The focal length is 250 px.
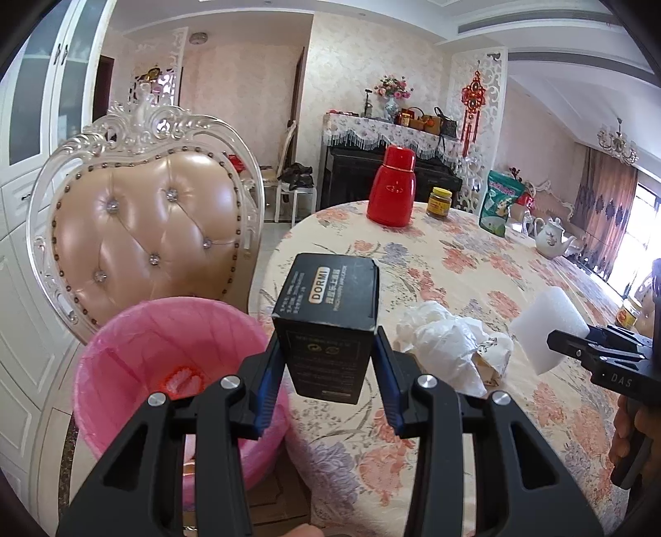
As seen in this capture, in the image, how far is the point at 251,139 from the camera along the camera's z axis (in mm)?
3393

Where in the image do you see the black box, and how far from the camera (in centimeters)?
(328,326), 8.7 centimeters

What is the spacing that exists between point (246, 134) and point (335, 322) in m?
4.080

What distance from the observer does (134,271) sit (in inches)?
14.66

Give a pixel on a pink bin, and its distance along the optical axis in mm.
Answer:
(165, 371), 302 mm

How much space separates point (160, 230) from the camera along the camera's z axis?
1.294 ft

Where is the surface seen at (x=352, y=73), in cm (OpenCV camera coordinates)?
(25.2, -213.3, 212.6)

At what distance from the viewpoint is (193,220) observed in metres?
0.442

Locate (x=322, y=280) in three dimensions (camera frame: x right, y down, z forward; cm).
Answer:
(-0.3, 0.3, 10.1)

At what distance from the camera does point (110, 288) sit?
34.5 cm

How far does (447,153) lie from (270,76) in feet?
9.051

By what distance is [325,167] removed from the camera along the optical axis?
238.3cm

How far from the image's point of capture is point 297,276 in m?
0.103

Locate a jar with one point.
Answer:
[628,311]

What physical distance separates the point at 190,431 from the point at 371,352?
75 millimetres

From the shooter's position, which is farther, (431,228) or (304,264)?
(431,228)

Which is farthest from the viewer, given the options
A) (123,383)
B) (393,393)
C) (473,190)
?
(473,190)

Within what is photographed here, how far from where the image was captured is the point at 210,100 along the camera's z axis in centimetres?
290.4

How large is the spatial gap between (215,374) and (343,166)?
2209 mm

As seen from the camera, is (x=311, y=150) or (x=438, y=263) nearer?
(x=438, y=263)
